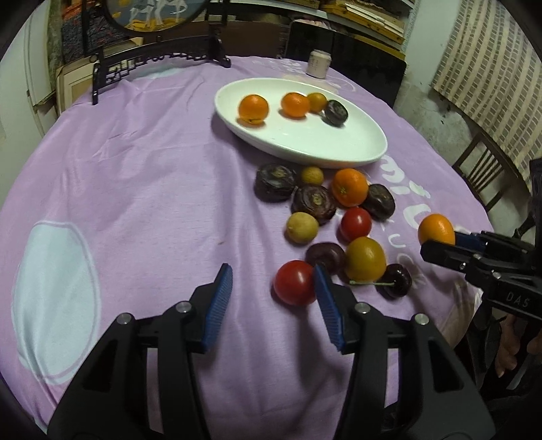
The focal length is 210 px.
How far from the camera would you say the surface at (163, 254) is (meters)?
0.141 m.
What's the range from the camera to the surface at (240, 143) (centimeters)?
23.6 cm.
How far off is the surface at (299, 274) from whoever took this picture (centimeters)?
12.5 cm.
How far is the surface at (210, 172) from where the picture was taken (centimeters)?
20.0 cm.
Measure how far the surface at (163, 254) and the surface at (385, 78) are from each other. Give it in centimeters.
174.3 cm.
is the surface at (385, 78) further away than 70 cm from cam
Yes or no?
Yes.
